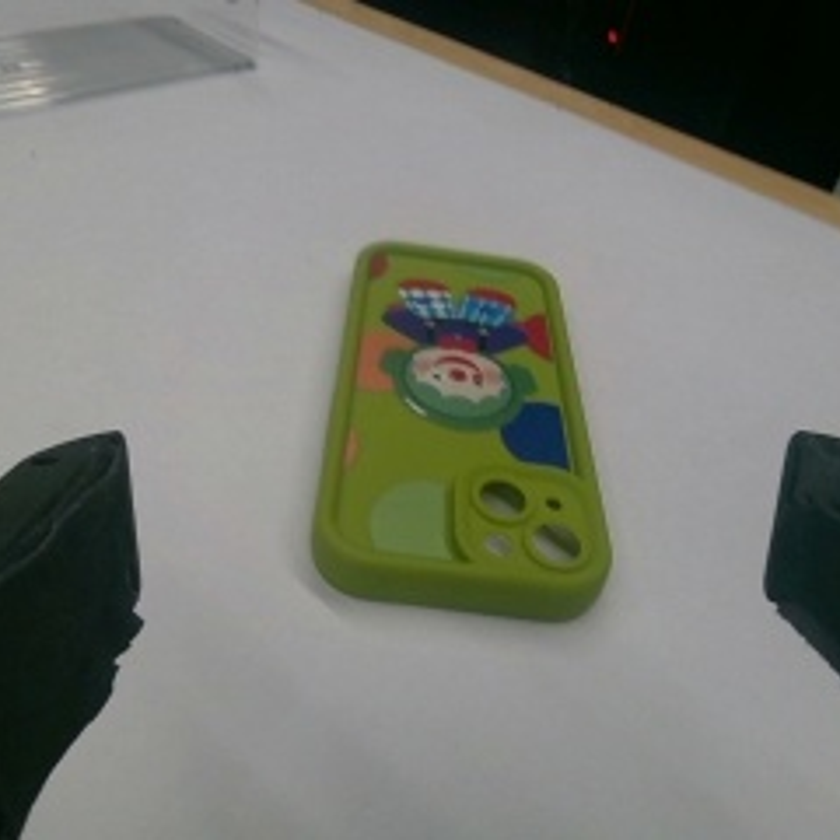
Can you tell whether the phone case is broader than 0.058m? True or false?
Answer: True.
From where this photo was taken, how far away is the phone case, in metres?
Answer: 0.190m.
